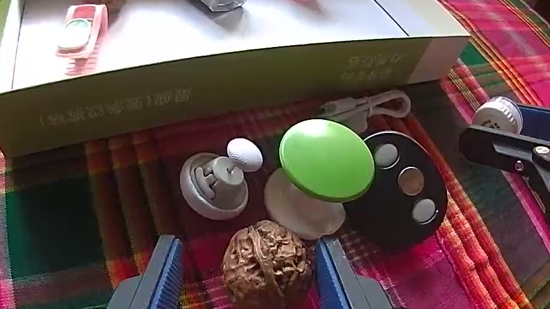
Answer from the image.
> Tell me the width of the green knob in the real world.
about 3.3 centimeters
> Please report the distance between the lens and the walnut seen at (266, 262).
about 10.5 centimeters
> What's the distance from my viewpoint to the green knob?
about 12.4 centimeters
